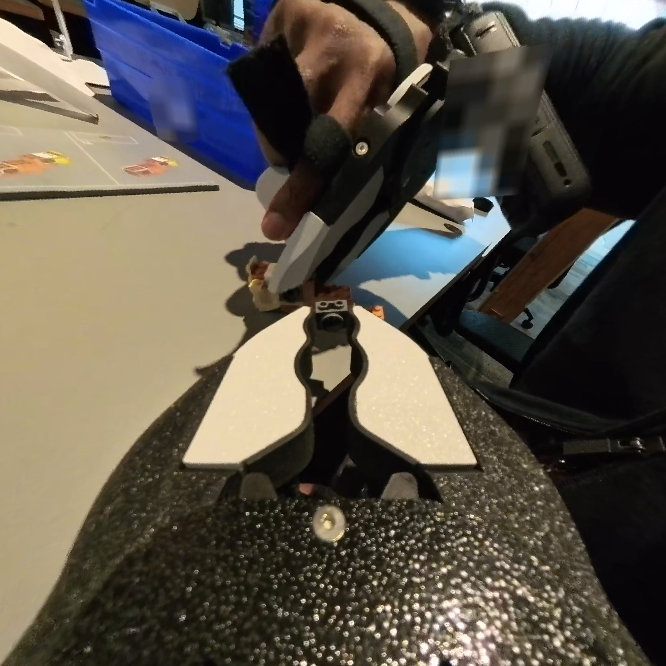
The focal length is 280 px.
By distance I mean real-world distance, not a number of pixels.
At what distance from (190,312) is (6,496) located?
11.0 cm

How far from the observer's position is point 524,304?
1.521 metres

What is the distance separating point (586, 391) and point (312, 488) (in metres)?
0.195

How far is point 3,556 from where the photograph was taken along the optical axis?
8.8cm

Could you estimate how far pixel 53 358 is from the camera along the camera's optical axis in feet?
0.439

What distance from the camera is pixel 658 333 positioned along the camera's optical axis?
0.523 ft

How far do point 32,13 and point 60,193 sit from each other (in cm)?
165.6

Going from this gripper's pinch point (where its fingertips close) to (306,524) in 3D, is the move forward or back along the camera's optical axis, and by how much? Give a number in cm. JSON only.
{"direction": "back", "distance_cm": 9.4}

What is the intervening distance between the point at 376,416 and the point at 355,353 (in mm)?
31

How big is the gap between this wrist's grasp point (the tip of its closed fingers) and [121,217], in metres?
0.204

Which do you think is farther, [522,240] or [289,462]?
[522,240]

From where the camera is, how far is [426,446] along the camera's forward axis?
6.6 centimetres

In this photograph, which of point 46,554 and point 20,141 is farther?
point 20,141

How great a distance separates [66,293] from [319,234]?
0.490ft

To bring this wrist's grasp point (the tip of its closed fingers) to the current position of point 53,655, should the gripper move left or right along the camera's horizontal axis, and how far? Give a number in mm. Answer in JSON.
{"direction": "left", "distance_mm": 36}

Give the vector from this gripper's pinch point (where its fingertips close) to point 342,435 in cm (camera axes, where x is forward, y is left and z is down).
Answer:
(1.3, -0.6, 6.8)

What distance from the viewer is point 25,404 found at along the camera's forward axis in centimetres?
11.8

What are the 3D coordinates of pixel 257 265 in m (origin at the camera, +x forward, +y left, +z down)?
(0.187, 0.051, -0.045)

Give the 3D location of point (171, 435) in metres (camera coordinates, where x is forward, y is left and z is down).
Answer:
(0.068, 0.039, 0.025)

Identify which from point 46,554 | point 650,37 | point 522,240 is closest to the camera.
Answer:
point 46,554

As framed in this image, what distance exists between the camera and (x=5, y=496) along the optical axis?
97 millimetres

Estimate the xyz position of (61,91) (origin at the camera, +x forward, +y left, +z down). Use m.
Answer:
(0.309, 0.300, -0.267)

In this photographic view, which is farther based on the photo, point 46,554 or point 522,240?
point 522,240

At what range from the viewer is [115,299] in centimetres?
16.7

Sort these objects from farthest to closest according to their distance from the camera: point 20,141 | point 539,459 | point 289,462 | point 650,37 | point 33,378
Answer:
point 20,141, point 650,37, point 539,459, point 33,378, point 289,462

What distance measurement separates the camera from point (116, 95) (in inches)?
15.39

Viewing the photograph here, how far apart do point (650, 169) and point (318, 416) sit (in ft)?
1.098
